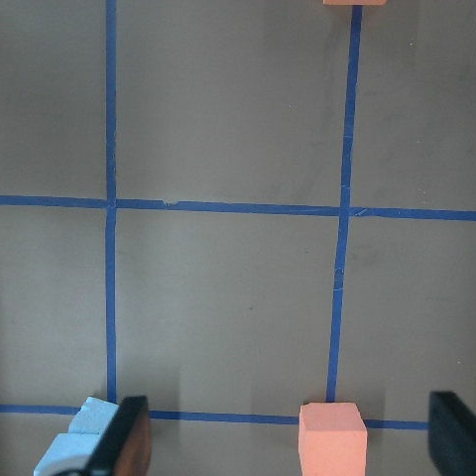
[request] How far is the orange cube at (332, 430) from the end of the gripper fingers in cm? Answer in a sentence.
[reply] The orange cube at (332, 430) is located 34.4 centimeters from the end effector's fingertips.
